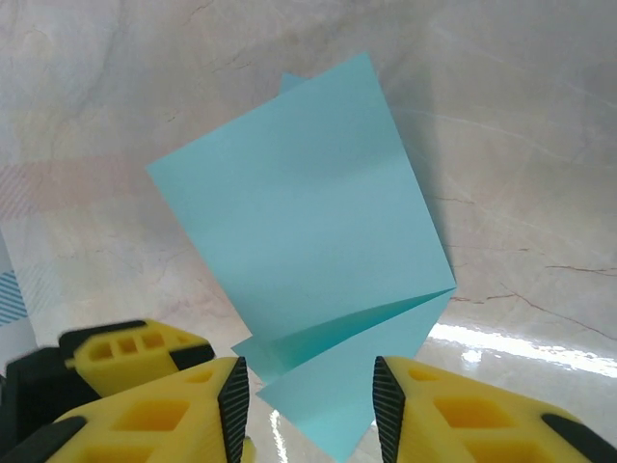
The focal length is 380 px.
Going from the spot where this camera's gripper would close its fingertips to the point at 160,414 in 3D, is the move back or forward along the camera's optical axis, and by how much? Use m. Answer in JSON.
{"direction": "back", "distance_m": 0.022}

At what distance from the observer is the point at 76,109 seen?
313 mm

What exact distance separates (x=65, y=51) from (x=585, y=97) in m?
0.349

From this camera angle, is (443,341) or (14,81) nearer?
(443,341)

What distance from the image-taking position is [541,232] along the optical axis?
0.125m

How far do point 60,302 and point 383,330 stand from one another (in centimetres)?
47.5

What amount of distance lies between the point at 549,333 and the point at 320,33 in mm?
144

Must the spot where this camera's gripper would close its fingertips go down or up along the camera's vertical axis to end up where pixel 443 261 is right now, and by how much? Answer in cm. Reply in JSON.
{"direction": "up", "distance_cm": 2.4}

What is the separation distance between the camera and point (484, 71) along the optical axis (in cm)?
12.3

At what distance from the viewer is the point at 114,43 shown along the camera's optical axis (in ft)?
0.828

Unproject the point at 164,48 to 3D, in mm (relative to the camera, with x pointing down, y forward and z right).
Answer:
(-109, 221, -82)

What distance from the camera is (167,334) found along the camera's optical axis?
0.194 metres

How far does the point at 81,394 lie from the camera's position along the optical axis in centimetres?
16.5

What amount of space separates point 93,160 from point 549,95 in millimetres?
326

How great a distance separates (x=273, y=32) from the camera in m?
0.171

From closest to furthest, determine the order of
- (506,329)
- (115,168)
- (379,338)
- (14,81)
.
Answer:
(506,329), (379,338), (115,168), (14,81)

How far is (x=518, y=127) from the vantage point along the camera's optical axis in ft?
0.399

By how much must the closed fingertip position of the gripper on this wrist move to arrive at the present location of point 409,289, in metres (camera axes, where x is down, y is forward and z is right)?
(-0.011, 0.068, 0.043)

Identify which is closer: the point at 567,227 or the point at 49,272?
the point at 567,227

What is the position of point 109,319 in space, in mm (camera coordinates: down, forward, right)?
(90, 392, -202)

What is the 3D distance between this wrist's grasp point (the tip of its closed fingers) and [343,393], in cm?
11.3

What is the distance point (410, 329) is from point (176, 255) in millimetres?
177

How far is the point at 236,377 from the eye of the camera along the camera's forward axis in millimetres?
83

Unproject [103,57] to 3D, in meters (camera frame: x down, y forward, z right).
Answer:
(-0.124, 0.266, -0.142)

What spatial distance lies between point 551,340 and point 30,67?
1.467ft

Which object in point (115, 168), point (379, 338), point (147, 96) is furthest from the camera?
point (115, 168)

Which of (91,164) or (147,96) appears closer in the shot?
(147,96)
